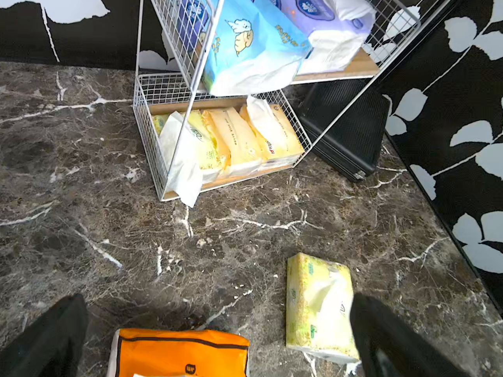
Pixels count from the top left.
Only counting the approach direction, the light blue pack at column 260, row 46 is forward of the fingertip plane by 19.0 cm.
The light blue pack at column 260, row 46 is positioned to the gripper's right.
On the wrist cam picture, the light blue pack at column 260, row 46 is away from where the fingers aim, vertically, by 6.6 cm up.
